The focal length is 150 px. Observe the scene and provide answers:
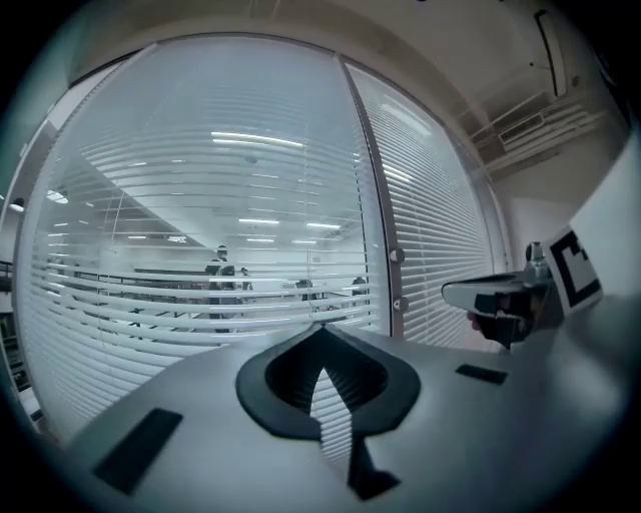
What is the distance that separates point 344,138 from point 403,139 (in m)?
0.322

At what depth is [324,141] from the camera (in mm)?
313

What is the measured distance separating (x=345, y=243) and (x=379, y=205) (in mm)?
133

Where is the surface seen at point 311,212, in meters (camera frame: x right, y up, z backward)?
(-0.017, 0.078, -0.270)

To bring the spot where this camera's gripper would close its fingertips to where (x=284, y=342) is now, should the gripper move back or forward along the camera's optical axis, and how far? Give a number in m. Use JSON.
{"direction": "back", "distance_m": 0.032}

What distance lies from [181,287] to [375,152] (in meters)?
0.509

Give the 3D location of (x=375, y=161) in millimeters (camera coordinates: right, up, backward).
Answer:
(138, 241, -339)

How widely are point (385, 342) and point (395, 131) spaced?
69.8 centimetres

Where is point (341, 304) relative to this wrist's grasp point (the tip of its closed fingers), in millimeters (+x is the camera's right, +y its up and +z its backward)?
(27, -32, -147)

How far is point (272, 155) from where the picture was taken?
10.34 inches

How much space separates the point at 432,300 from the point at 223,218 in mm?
515

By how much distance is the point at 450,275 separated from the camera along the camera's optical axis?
0.416 metres

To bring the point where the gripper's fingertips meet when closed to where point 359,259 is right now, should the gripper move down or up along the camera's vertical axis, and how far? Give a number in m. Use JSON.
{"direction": "up", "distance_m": 0.047}

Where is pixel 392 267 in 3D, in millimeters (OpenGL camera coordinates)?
(145, -23, -291)

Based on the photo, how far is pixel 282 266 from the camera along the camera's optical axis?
0.767ft

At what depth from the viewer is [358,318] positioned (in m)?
0.264

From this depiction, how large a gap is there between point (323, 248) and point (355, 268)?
0.071m

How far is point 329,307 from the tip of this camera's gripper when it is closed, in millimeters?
143

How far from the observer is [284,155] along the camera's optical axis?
0.272m

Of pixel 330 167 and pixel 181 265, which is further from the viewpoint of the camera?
pixel 330 167

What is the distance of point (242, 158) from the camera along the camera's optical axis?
0.786ft

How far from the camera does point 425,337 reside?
0.323 meters

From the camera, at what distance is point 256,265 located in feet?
0.722

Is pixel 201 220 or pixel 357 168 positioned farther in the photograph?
pixel 357 168

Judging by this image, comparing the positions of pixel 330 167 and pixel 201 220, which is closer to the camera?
pixel 201 220
